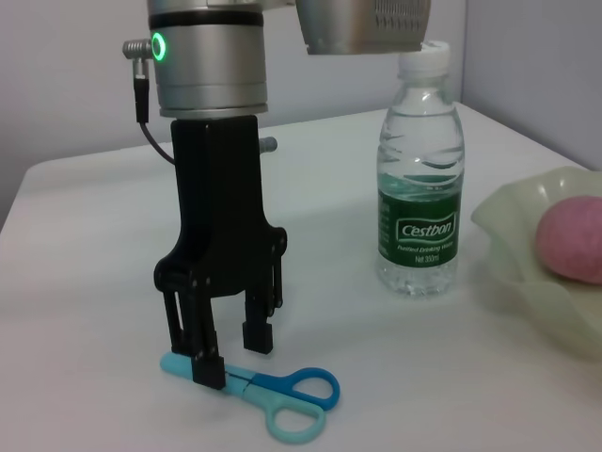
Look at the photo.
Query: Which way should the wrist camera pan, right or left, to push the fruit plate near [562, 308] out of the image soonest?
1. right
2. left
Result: 2.
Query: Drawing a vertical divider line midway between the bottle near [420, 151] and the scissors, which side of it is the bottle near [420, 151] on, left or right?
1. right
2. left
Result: 1.
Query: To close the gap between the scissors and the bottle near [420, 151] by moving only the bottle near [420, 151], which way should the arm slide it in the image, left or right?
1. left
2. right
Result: 1.
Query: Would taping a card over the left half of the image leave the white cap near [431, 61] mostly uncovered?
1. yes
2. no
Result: 1.
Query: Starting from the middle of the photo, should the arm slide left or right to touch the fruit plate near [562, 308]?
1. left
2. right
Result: 2.
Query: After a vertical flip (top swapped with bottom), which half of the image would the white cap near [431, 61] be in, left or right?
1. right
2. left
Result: 1.
